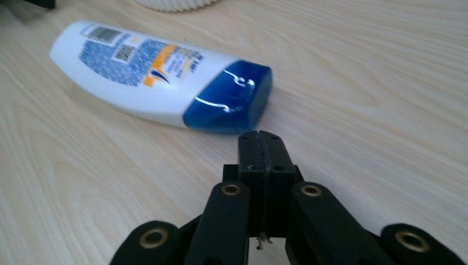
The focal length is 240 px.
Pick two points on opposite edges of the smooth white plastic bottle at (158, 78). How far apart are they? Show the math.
Physical size ~ 5.4 cm
Edges: (149, 118), (167, 41)
Apparent size = sqrt((167 - 149)**2 + (118 - 41)**2) = 79 px
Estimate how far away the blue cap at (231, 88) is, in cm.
14.8
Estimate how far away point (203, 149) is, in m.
0.159
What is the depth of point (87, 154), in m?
0.169
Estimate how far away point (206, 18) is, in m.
0.231
